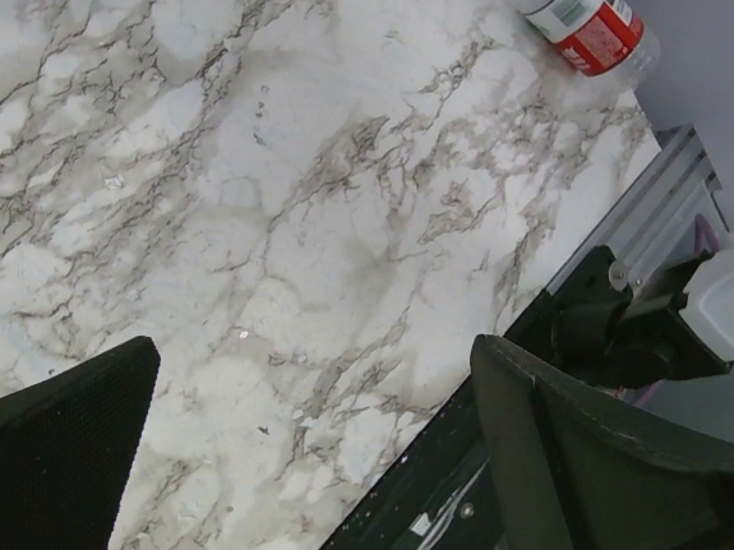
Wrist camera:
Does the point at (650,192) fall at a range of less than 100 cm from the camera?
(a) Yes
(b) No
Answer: (a)
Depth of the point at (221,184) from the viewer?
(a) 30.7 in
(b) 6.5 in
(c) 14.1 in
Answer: (c)
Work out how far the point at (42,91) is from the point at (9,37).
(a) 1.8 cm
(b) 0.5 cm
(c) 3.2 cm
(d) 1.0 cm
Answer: (c)
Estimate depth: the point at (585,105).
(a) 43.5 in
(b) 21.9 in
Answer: (b)
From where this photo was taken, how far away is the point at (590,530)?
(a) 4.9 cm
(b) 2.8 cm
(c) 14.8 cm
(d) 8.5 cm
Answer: (d)
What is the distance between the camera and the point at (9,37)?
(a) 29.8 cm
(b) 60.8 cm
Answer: (a)
